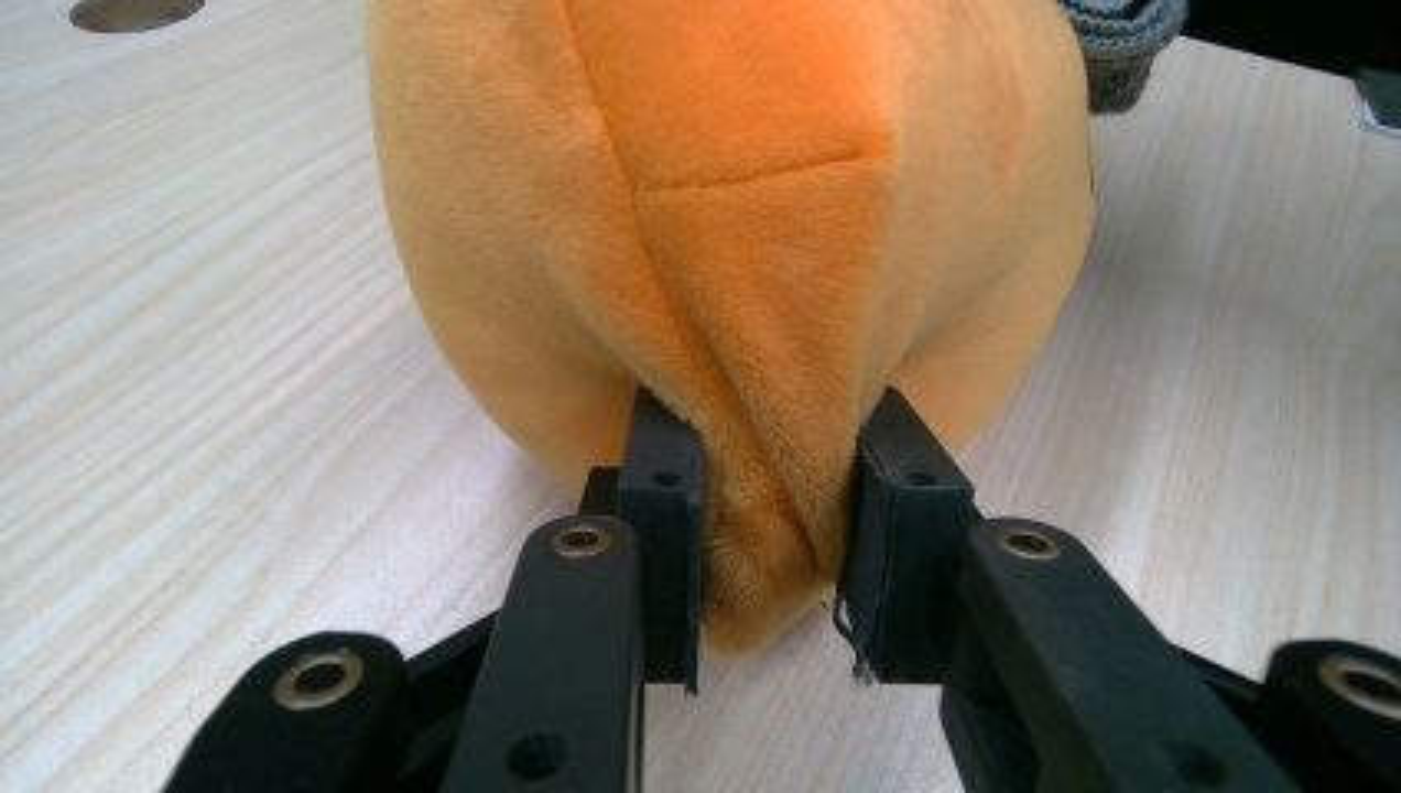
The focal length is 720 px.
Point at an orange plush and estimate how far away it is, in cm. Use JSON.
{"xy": [728, 249], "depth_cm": 7.2}
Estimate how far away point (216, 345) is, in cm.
18.1
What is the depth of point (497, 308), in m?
0.090
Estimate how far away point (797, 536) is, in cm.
8.8
